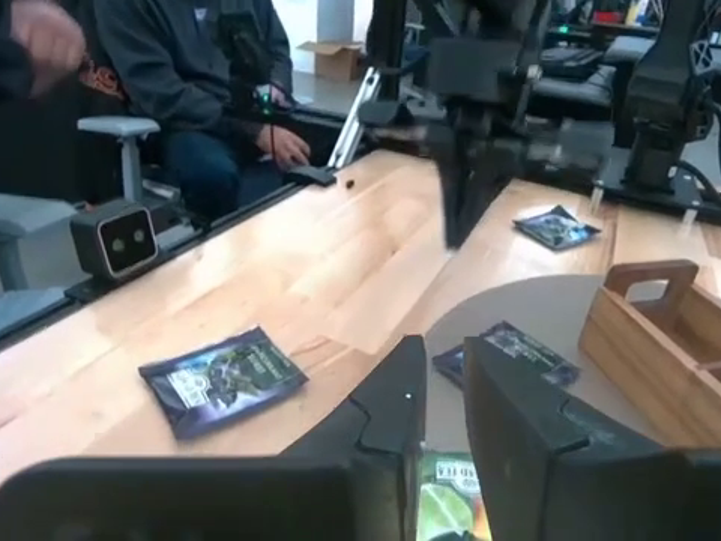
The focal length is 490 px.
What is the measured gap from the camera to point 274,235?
459mm

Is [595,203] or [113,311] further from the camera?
[595,203]

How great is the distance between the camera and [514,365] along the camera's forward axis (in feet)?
0.280

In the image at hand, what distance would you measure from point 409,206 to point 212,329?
10.76 inches

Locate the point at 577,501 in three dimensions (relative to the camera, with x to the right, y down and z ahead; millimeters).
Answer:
(25, 26, 53)

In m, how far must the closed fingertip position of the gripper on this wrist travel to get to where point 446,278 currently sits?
0.302

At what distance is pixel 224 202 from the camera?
1285 mm

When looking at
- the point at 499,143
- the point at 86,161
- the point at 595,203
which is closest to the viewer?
the point at 499,143

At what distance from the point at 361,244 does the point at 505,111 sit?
182 millimetres

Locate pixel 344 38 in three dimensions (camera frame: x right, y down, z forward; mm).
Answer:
(-147, -2291, 4836)

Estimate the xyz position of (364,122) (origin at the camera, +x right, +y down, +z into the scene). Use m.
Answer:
(0.004, -0.111, 0.369)

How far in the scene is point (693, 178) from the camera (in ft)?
1.926

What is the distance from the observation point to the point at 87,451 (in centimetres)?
24.7

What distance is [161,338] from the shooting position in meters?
0.323

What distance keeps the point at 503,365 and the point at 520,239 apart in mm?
415

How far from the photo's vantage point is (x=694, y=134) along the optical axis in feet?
1.721

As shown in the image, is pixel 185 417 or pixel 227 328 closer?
pixel 185 417

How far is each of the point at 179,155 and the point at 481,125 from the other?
3.699 feet

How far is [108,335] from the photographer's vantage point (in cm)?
32.3

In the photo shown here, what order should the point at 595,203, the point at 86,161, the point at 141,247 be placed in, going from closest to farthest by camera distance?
the point at 141,247
the point at 595,203
the point at 86,161

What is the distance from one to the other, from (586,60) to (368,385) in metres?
1.173

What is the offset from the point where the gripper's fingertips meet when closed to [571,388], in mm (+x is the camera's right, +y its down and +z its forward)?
(112, 55, 186)

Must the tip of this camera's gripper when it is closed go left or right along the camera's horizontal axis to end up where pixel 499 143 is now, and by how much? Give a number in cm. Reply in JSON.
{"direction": "right", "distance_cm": 7.5}

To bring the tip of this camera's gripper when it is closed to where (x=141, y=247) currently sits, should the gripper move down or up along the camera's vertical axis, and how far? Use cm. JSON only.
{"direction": "up", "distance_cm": 3.6}

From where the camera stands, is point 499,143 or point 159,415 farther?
point 499,143

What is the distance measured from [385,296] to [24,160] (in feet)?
5.632

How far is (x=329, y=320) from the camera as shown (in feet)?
1.136
